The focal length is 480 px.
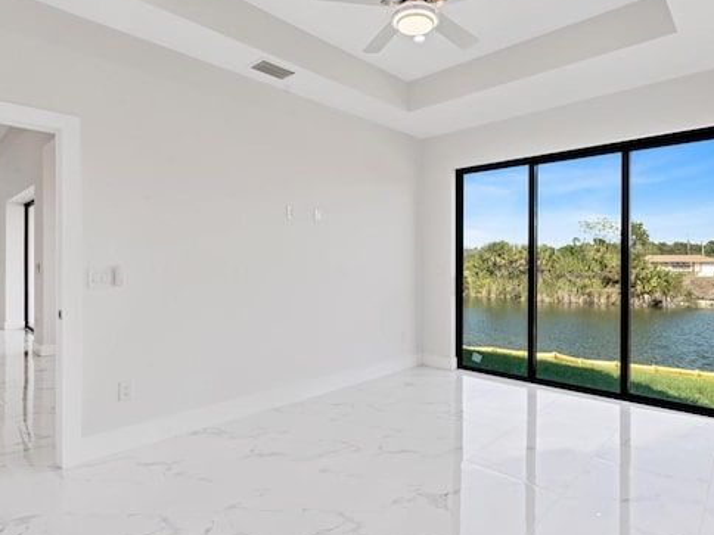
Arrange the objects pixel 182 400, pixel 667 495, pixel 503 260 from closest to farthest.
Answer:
pixel 667 495 < pixel 182 400 < pixel 503 260

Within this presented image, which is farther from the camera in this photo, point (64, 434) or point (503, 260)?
point (503, 260)

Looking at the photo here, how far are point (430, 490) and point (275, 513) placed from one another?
832 mm

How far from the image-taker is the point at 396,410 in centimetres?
402

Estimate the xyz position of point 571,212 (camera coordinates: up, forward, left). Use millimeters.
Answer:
(533, 4549, -2100)

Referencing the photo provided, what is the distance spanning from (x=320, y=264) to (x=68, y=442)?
2.36 metres

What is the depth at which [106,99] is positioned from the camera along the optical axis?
324cm

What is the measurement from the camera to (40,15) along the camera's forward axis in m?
2.96

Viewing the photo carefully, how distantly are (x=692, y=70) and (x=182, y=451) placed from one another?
4682mm

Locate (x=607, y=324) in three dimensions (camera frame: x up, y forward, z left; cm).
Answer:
(-53, 430, -233)

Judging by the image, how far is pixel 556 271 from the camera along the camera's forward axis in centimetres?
469

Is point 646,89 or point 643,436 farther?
point 646,89

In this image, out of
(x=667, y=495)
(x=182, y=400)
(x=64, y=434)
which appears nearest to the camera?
(x=667, y=495)

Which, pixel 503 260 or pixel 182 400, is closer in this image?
pixel 182 400

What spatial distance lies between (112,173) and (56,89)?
1.83 feet

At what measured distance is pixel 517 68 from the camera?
3.87 metres

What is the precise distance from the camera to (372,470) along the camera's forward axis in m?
2.88

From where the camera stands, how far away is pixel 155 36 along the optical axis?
10.9 ft

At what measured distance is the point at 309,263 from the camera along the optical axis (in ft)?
14.7

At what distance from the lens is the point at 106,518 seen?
2.42 m

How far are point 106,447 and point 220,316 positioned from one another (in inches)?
45.2

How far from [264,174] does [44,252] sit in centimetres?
416

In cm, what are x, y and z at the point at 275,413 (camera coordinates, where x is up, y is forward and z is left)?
(-121, 403, 67)
